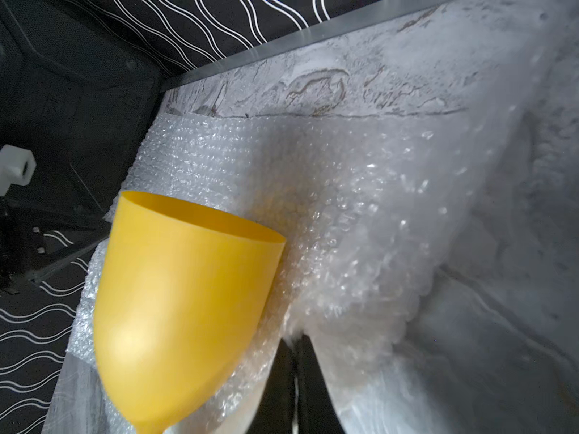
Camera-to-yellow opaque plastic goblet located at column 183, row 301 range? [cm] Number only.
10
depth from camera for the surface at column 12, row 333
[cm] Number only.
42
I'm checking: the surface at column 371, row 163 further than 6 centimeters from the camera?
yes
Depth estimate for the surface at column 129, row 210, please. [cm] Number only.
11
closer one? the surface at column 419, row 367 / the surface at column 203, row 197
surface at column 419, row 367
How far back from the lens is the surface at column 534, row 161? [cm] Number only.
8
